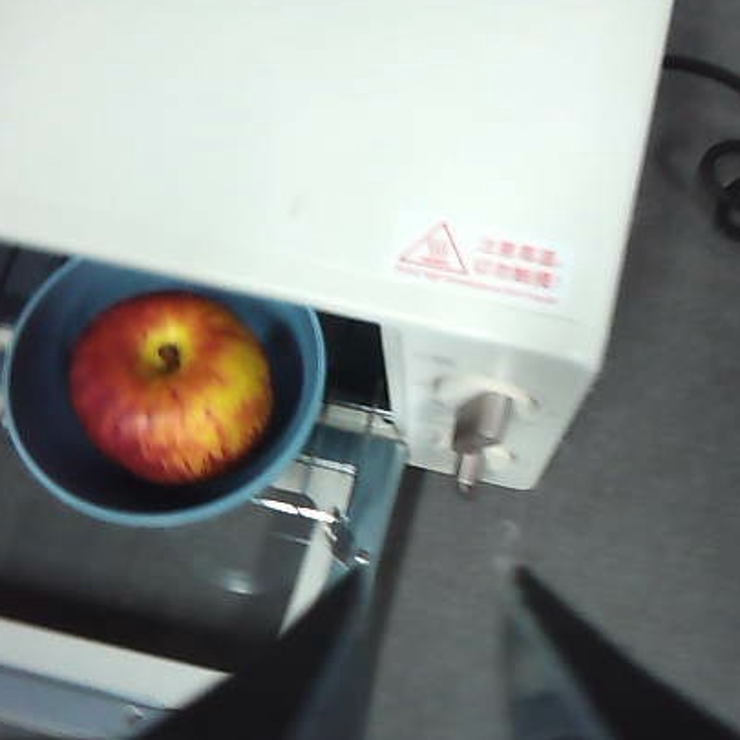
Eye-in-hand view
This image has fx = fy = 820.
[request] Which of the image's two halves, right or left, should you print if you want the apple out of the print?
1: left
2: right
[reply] 2: right
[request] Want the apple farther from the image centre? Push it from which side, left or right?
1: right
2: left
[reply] 1: right
